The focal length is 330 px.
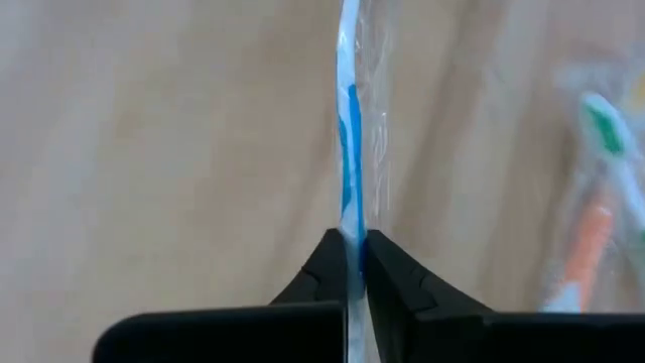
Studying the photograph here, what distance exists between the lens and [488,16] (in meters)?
0.171

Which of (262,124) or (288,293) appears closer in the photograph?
(288,293)

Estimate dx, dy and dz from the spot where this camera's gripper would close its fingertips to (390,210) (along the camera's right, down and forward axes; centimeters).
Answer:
(2.1, -0.7, 4.4)

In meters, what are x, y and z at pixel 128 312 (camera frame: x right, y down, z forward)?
(-0.090, 0.058, 0.148)

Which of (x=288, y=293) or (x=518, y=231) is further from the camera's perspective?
(x=518, y=231)

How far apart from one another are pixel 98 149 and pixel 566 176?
23.0cm

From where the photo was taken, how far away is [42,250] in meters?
0.154

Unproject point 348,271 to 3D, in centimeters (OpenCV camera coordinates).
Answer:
(0.5, 2.1, 7.7)

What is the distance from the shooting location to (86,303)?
14.9 cm

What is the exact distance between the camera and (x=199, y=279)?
0.492 ft

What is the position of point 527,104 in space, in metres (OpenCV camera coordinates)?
(0.101, -0.040, 0.162)

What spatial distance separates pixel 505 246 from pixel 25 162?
0.777ft

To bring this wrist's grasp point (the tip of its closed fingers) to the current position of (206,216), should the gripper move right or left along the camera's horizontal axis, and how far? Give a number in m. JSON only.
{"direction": "left", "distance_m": 0.067}

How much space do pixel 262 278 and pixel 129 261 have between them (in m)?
0.064

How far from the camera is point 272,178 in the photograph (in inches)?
6.21

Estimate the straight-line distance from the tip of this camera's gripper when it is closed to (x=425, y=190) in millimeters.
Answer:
61

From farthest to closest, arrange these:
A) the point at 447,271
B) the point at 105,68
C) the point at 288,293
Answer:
1. the point at 105,68
2. the point at 447,271
3. the point at 288,293

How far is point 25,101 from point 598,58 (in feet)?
0.972

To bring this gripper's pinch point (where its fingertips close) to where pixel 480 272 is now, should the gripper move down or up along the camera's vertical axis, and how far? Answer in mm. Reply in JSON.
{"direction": "down", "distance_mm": 21}

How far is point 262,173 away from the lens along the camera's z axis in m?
0.158

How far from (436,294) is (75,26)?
221 millimetres

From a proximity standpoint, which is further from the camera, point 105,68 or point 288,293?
point 105,68

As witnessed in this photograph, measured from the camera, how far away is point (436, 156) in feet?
0.518

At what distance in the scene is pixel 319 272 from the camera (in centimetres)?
7.4

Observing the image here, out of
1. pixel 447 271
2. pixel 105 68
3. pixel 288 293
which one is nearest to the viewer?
pixel 288 293

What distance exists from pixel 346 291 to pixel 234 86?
0.134 m

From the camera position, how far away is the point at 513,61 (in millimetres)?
166
